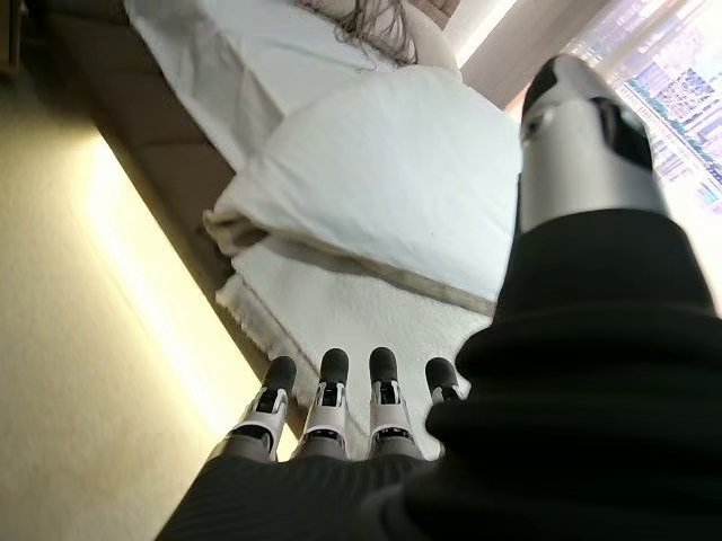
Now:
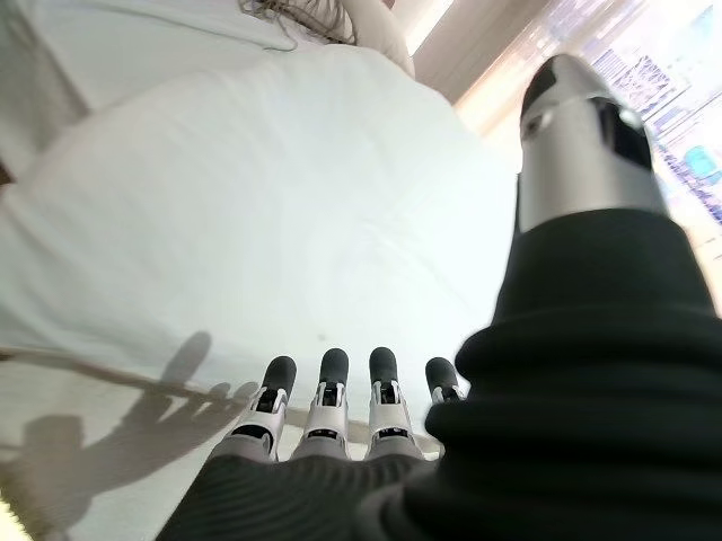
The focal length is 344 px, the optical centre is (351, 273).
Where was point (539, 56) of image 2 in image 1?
hidden
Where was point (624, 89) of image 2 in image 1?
[667, 100]
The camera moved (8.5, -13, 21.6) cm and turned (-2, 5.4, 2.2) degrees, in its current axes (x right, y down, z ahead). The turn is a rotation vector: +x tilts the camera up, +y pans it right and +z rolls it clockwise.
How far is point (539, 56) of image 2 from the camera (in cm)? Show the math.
Match in image 1: hidden, so can't triangulate
Depth by eye ≈ 232.8 cm
